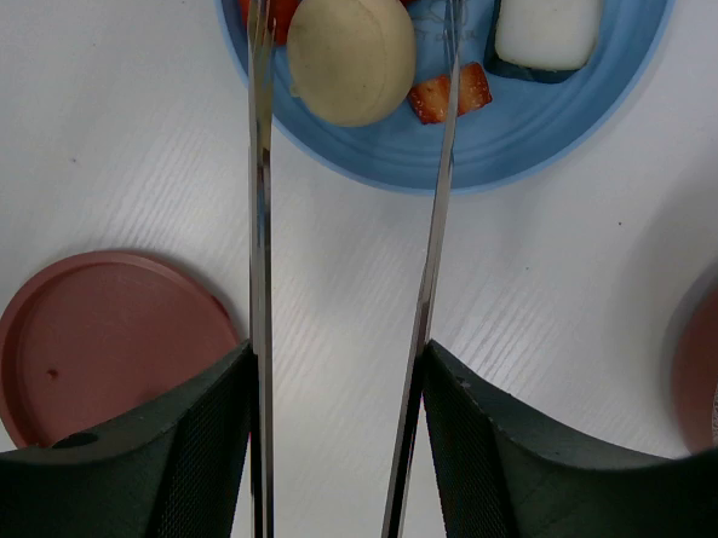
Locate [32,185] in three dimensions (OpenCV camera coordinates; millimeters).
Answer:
(-175, -45, 249)

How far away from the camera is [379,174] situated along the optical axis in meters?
0.225

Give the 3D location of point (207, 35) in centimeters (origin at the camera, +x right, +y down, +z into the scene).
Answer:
(-7.6, -11.7, 23.6)

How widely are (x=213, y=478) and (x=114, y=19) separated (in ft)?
0.785

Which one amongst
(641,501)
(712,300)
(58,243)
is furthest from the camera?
(58,243)

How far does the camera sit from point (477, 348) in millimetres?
254

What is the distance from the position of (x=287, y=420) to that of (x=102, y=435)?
19.7cm

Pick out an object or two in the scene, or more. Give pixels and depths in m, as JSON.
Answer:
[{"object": "light-blue plate", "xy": [543, 132], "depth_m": 0.228}]

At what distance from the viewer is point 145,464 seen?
0.062 meters

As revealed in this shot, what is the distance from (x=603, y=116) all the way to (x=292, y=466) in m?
0.238

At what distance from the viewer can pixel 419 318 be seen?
0.820ft

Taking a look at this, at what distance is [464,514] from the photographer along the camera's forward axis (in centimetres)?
9.3

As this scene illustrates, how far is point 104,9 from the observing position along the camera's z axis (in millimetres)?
236

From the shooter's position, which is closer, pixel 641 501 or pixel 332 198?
pixel 641 501

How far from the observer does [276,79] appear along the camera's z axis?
226 mm

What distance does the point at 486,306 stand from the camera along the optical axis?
0.250 metres

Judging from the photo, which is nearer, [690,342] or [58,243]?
[690,342]

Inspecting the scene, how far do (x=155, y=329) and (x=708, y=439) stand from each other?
0.893 feet
